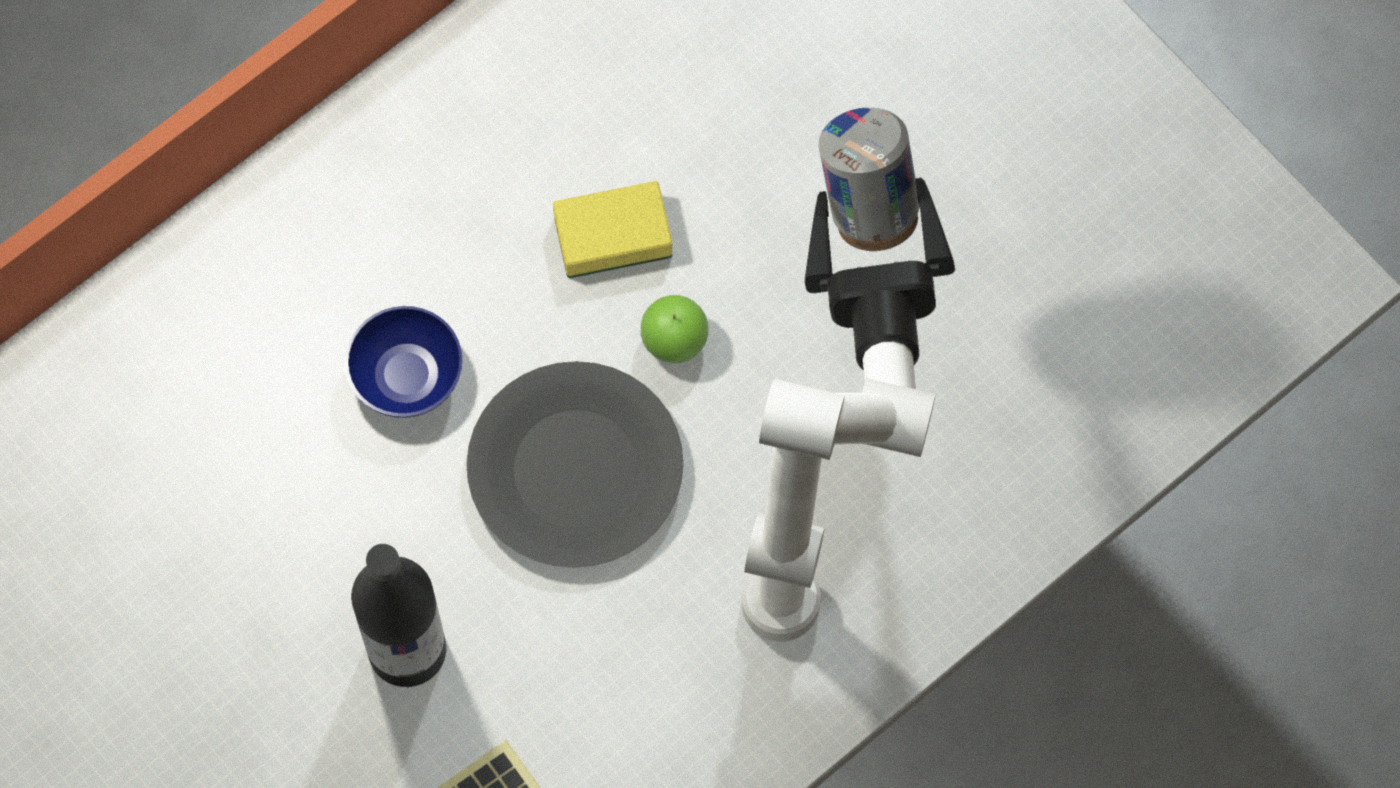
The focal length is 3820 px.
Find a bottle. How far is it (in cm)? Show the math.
Position in the image: (398, 618)
Edges: (359, 626), (436, 603)
Size in pixels = √((436 - 359)² + (626 - 603)²) = 80 px
Real size ≈ 7.3 cm
Distance from the camera = focal length · real size / size in pixels = 3820 · 7.3 / 80 = 348.6 cm
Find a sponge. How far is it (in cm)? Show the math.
Position in the image: (612, 229)
Edges: (559, 240), (666, 218)
Size in pixels = √((666 - 559)² + (240 - 218)²) = 109 px
Real size ≈ 10.8 cm
Distance from the camera = focal length · real size / size in pixels = 3820 · 10.8 / 109 = 378.5 cm
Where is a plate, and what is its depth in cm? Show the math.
Position in the image: (574, 464)
Edges: (500, 539), (649, 390)
Size in pixels = √((649 - 500)² + (539 - 390)²) = 211 px
Real size ≈ 20.9 cm
Distance from the camera = focal length · real size / size in pixels = 3820 · 20.9 / 211 = 378.4 cm
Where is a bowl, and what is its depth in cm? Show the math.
Position in the image: (403, 361)
Edges: (363, 402), (444, 320)
Size in pixels = √((444 - 363)² + (402 - 320)²) = 115 px
Real size ≈ 11.3 cm
Distance from the camera = focal length · real size / size in pixels = 3820 · 11.3 / 115 = 375.4 cm
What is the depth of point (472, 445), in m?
3.724
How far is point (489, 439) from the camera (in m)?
3.732
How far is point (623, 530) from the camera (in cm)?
370.4
